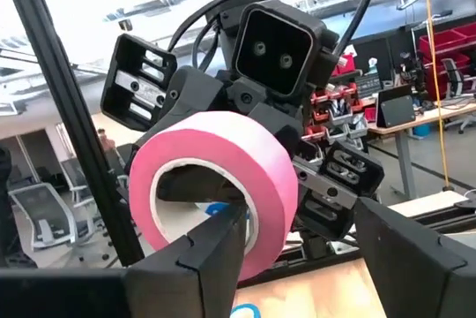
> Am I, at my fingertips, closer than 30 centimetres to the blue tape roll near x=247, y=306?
No
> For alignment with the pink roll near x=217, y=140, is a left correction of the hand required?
Yes
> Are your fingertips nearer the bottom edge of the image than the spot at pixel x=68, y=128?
Yes
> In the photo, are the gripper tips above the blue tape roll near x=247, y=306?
Yes
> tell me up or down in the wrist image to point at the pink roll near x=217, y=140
Up
